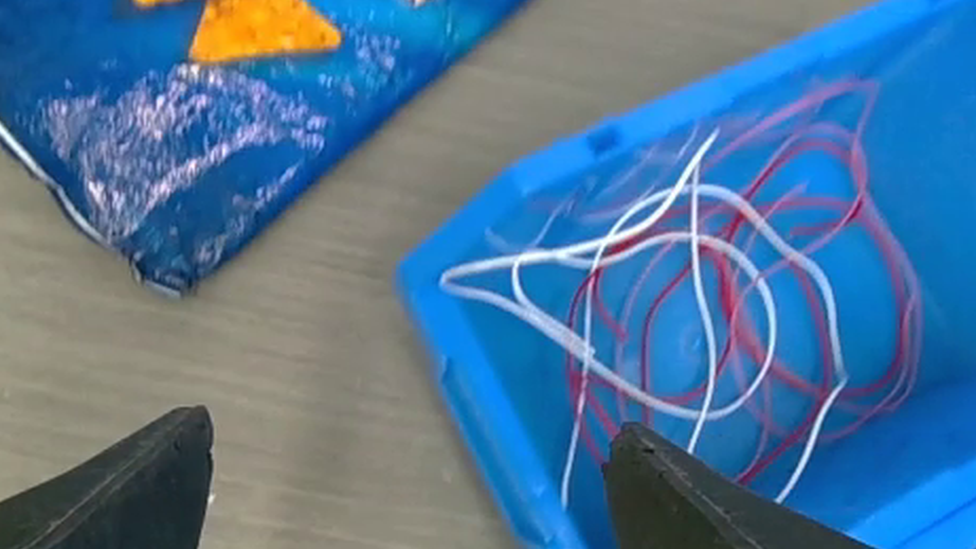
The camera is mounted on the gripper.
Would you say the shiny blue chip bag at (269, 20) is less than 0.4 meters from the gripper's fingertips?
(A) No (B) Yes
B
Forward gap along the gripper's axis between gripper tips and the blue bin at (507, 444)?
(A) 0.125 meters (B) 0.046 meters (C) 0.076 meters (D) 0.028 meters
C
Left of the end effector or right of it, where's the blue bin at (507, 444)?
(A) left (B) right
B
